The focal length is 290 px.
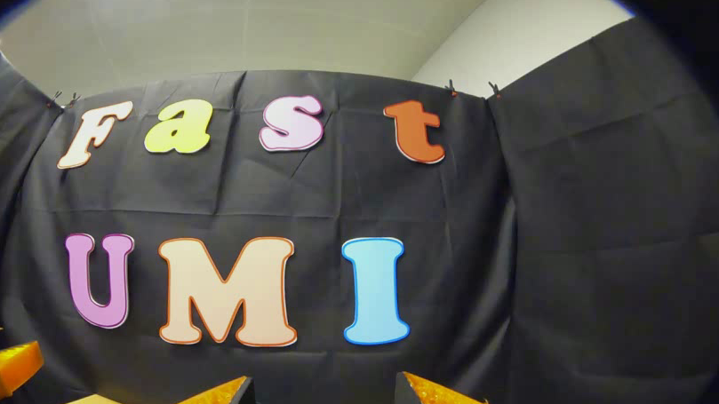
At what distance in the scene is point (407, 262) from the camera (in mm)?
744

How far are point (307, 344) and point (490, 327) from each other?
1.808 ft

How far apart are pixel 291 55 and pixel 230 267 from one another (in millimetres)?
1869

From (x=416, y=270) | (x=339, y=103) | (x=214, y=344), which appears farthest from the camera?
(x=339, y=103)

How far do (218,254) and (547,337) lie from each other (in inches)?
37.88

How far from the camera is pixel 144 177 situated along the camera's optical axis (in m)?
0.657

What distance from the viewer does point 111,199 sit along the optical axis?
1.957 ft

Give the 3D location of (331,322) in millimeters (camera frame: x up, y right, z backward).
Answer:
(-328, -64, -623)

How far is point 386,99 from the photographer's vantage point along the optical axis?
103.0 centimetres

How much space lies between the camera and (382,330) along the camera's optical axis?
638mm

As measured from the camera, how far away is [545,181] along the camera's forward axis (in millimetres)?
803

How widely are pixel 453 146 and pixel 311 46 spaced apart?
4.678 feet

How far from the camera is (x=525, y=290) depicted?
2.511 ft

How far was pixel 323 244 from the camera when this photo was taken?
71.3 cm

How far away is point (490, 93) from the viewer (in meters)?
1.206

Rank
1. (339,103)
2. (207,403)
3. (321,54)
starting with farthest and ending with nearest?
1. (321,54)
2. (339,103)
3. (207,403)

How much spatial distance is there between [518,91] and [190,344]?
1475mm

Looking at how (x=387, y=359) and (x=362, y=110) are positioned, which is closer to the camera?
(x=387, y=359)

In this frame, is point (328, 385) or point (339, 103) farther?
point (339, 103)

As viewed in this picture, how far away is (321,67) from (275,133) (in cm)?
145.9

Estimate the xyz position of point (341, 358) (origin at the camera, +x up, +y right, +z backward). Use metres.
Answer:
(-0.425, -0.035, -0.590)

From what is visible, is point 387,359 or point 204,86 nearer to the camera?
point 387,359

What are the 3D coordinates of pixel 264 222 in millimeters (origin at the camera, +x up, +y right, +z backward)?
(-55, -244, -704)
